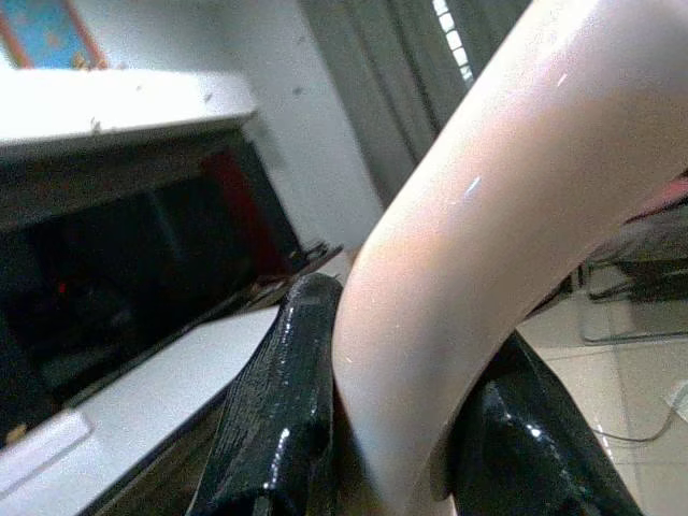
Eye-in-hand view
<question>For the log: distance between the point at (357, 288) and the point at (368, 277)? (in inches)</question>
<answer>0.1 in.</answer>
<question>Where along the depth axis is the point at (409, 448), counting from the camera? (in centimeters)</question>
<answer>6.1 cm.</answer>
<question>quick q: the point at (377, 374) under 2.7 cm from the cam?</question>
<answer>No.</answer>
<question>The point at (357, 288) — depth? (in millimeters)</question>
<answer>64 mm.</answer>
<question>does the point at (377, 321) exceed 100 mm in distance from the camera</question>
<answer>No.</answer>
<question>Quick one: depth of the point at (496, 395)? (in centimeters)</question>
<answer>5.8 cm.</answer>
